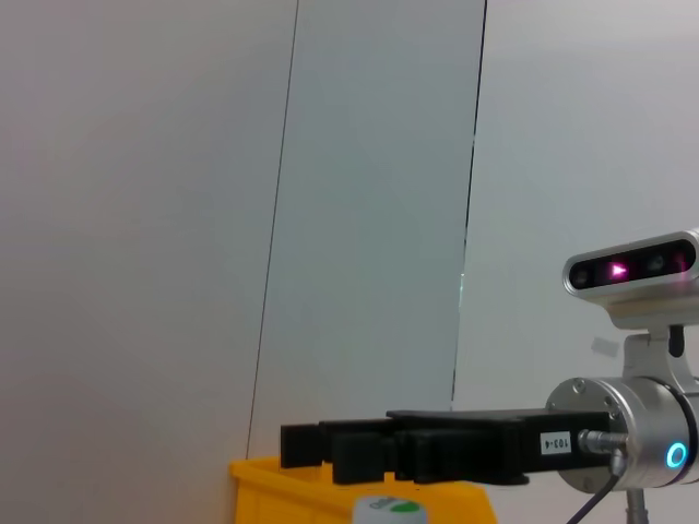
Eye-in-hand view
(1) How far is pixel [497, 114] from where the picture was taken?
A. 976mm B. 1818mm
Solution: A. 976mm
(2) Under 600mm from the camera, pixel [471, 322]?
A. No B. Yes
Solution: A. No
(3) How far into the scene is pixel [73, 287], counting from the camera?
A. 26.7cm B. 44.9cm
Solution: B. 44.9cm
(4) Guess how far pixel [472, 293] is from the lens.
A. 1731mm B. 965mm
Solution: B. 965mm
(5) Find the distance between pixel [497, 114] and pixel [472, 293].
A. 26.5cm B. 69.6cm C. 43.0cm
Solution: A. 26.5cm
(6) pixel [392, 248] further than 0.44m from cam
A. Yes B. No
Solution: A. Yes
